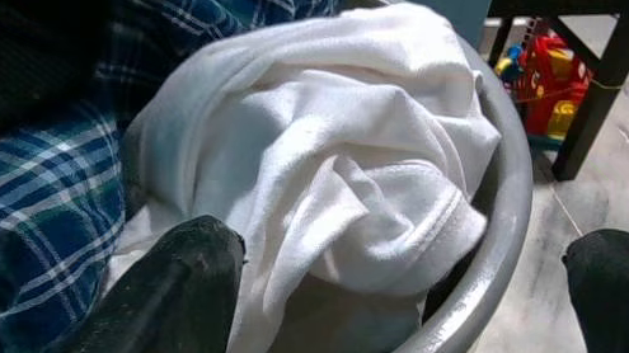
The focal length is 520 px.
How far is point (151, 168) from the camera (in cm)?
15.5
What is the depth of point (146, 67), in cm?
16.3
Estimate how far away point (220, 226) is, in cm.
9.8
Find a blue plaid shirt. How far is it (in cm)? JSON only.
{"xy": [41, 196], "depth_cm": 11.9}
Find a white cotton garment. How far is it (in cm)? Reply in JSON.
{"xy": [334, 139], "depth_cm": 14.1}
